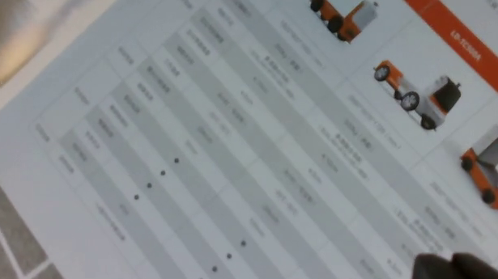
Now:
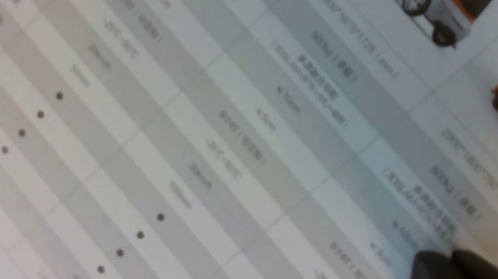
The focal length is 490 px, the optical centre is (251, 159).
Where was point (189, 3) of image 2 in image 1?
[264, 102]
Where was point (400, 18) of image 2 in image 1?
[400, 112]
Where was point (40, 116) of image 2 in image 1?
[162, 174]
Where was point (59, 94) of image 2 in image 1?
[176, 159]
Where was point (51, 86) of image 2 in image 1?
[171, 154]
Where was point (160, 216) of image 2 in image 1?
[243, 242]
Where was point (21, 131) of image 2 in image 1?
[149, 184]
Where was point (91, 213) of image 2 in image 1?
[194, 240]
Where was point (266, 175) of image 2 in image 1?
[315, 212]
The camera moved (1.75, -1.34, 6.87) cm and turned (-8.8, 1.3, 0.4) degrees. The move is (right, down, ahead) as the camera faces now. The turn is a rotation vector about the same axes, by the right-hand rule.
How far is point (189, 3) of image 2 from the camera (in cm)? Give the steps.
Match in image 1: (264, 102)
Lens distortion: small
With the camera's turn undone = (264, 102) rotated by (8.8, -1.3, -0.4) degrees = (252, 24)
Shift in x = 252 - 189 = 63 px
Pixels from centre = 252 - 251 = 1 px
Depth = (focal length * move right - pixels from centre * move ahead) / shift = (490 * 1.75 - 1 * 6.87) / 63 = (857.5 - 6.87) / 63 = 850.63 / 63 = 13.5 cm
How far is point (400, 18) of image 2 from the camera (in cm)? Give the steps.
Match in image 1: (400, 112)
Lens distortion: small
With the camera's turn undone = (400, 112) rotated by (8.8, -1.3, -0.4) degrees = (391, 34)
Shift in y = 34 - 18 = 16 px
Pixels from centre = 34 - 159 = -125 px
Depth = (focal length * move down - pixels from centre * move ahead) / shift = (490 * (-1.34) - (-125) * 6.87) / 16 = (-656.6 - (-858.75)) / 16 = 202.15 / 16 = 12.6 cm
